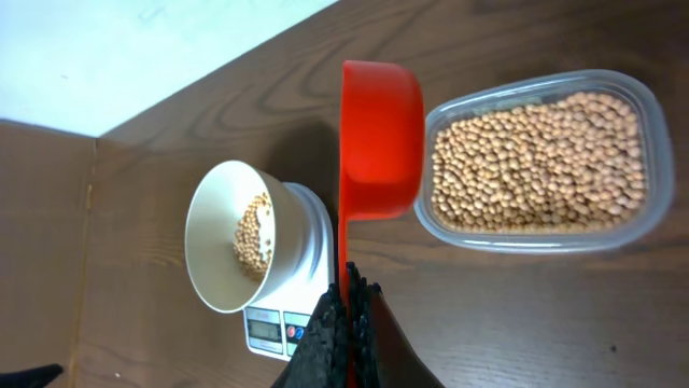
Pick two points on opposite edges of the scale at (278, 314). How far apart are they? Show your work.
Real size ≈ 21.7 cm
Edge pixels: (269, 356), (320, 199)
Apparent size = √((320 - 269)² + (356 - 199)²) = 165 px
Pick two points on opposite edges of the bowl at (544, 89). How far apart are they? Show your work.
Real size ≈ 12.0 cm
Edge pixels: (539, 77), (547, 252)
Apparent size = √((547 - 539)² + (252 - 77)²) = 175 px
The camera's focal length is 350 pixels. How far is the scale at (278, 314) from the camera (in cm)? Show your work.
Distance = focal length · real size / apparent size = 350 · 21.7 / 165 = 46.0 cm
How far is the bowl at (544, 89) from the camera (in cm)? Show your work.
Distance = focal length · real size / apparent size = 350 · 12.0 / 175 = 24.0 cm
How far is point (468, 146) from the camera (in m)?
0.286
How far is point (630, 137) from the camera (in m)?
0.221
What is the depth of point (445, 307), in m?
0.336
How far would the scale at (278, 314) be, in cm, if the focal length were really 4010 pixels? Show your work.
Distance = focal length · real size / apparent size = 4010 · 21.7 / 165 = 527.4 cm
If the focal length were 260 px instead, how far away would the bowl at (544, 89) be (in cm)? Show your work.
Distance = focal length · real size / apparent size = 260 · 12.0 / 175 = 17.8 cm
